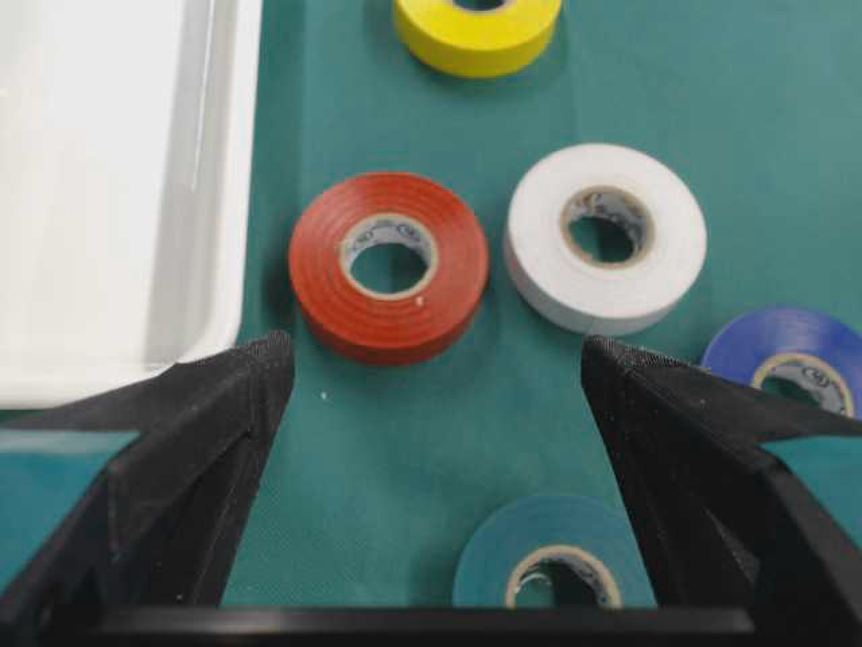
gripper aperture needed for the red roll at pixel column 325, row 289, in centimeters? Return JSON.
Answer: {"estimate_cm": 7.4}
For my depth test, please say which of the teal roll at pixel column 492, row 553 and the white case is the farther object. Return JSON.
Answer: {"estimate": "white case"}
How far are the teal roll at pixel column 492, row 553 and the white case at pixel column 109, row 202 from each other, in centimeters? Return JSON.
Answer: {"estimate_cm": 20.1}
